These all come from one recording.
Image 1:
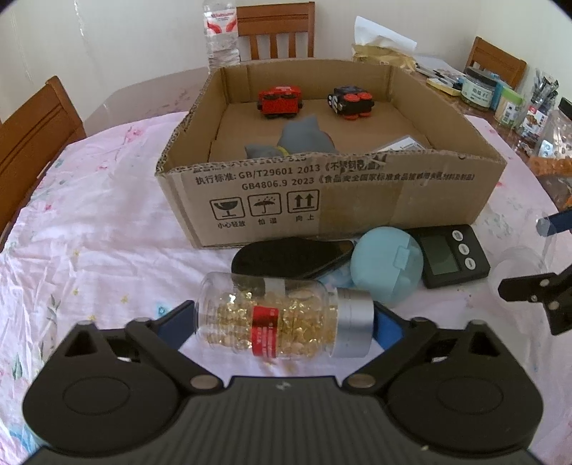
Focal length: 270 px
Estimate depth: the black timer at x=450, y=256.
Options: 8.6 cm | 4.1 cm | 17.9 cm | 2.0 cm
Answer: 17.9 cm
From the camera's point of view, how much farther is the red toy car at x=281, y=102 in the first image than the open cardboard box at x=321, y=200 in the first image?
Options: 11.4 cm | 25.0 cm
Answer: 11.4 cm
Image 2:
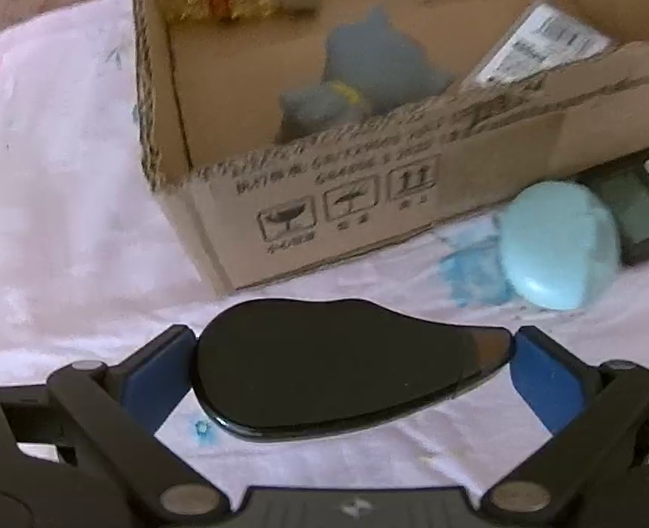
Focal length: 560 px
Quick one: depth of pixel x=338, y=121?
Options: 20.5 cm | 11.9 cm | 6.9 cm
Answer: 20.5 cm
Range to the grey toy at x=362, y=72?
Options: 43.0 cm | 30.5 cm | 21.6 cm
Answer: 21.6 cm
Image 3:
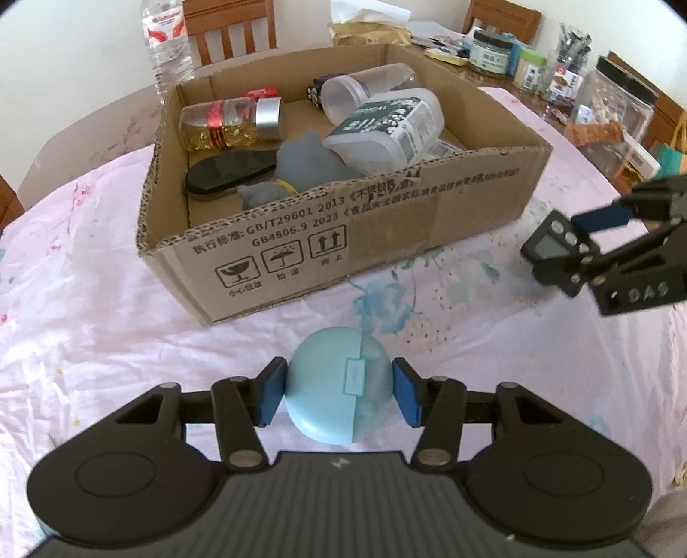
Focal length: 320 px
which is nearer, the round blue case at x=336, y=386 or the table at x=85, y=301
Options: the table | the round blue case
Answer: the round blue case
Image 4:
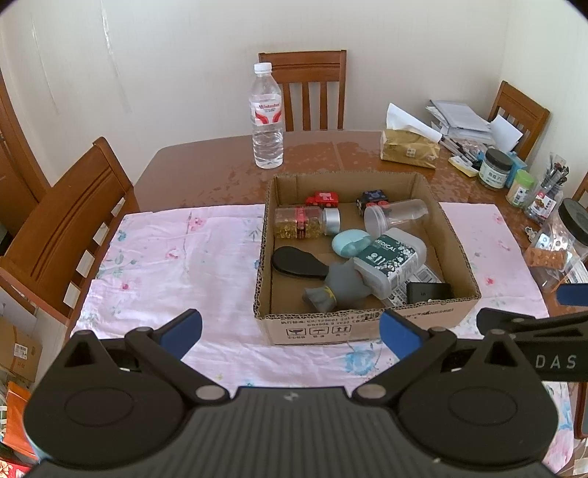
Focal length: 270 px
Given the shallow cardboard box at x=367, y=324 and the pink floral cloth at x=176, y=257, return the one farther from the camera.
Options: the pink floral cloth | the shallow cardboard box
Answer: the pink floral cloth
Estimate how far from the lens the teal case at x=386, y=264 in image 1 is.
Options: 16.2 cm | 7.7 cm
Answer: 16.2 cm
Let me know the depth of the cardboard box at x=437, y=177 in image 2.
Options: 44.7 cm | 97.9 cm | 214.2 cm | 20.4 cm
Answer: 20.4 cm
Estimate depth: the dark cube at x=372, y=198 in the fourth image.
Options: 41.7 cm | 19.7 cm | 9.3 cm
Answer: 41.7 cm
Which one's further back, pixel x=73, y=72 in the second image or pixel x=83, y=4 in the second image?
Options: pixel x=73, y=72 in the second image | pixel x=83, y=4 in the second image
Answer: pixel x=83, y=4 in the second image
